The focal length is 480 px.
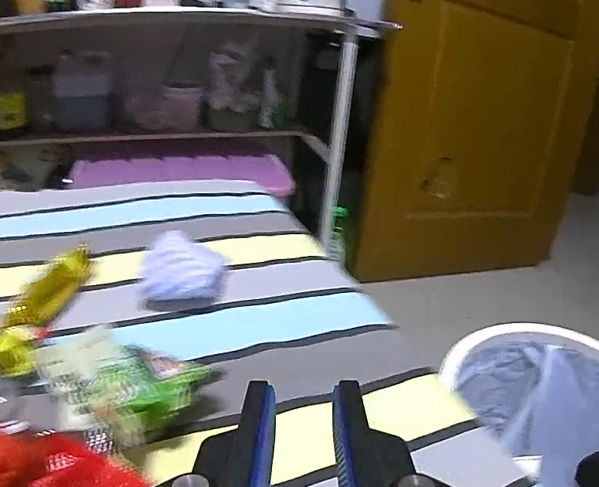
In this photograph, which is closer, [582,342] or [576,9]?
[582,342]

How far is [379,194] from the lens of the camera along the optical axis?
1247mm

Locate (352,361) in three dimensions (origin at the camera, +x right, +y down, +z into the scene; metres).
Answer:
(0.034, 0.077, 0.304)

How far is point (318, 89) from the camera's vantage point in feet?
4.290

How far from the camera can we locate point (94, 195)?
19.30 inches

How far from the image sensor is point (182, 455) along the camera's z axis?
0.222 m

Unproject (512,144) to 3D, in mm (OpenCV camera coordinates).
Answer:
(644, -308, 1320)

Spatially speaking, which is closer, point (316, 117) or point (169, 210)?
point (169, 210)

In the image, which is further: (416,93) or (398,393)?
(416,93)

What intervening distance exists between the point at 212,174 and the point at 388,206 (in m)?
0.475

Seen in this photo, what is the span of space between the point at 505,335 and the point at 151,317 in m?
0.323

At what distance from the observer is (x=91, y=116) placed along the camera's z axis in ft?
3.755

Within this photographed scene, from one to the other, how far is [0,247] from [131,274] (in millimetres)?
144

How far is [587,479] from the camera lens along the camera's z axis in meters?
0.140

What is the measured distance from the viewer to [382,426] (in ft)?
0.839

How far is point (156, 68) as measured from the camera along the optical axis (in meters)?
1.286

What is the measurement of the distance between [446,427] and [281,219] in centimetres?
29.0
